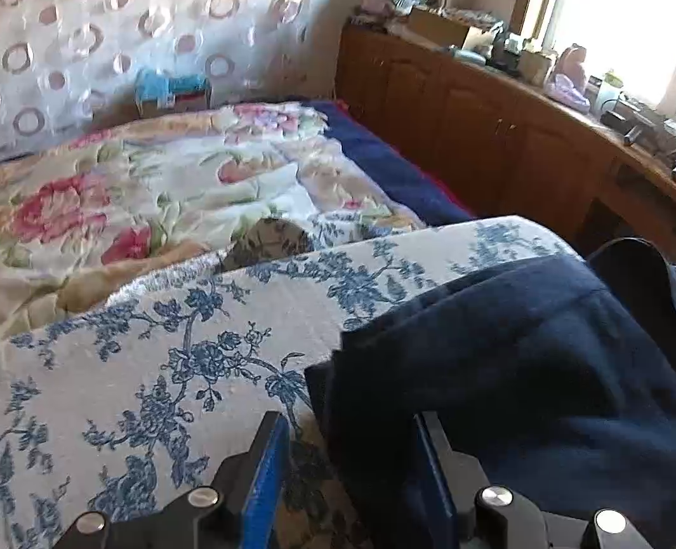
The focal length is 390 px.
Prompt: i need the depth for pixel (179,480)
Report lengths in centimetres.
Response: 13.1 cm.

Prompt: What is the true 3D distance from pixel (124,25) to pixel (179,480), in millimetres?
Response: 1849 mm.

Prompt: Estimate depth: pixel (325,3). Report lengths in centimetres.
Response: 164.0 cm.

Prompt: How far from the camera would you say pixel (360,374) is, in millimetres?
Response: 140 mm.

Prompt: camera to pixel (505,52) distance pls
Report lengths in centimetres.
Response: 137.8 cm.

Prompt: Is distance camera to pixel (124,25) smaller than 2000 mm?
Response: Yes.

